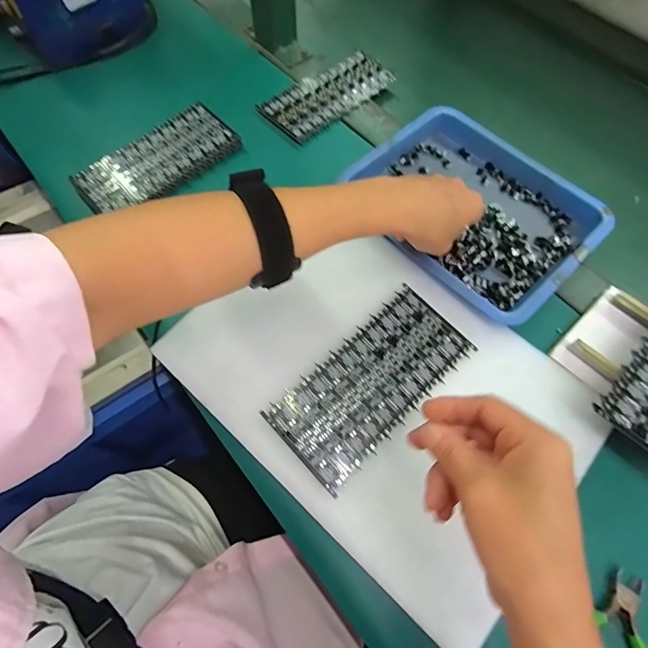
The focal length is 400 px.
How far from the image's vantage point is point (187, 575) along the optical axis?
0.35m

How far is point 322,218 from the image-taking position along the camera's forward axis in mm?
243

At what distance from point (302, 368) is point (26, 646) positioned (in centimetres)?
21.5

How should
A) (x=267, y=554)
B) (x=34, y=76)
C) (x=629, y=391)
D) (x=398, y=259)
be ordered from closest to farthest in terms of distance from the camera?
(x=629, y=391), (x=398, y=259), (x=267, y=554), (x=34, y=76)

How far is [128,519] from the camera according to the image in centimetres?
38.2

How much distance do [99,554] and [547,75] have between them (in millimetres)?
770

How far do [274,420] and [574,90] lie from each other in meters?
0.59

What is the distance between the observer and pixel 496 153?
42.2 cm

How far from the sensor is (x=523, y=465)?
0.18 metres

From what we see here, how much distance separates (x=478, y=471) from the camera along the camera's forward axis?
7.26 inches

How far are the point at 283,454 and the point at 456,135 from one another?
0.37 metres

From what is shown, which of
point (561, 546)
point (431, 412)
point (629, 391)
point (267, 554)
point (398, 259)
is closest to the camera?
point (561, 546)

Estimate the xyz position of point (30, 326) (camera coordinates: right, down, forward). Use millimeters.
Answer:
(-124, 1, 169)

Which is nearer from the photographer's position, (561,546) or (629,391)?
(561,546)

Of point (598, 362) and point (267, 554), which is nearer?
point (598, 362)

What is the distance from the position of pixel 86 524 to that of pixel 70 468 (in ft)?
0.71

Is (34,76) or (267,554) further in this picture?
(34,76)

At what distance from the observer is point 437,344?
0.33m

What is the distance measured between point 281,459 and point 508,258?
0.27m

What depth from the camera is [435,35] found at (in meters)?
0.60

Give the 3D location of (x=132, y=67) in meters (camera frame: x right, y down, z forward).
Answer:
(-0.265, -0.355, 0.553)

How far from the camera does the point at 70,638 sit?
0.20 meters

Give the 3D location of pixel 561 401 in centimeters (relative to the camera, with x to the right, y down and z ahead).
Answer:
(19.3, 6.3, 32.4)
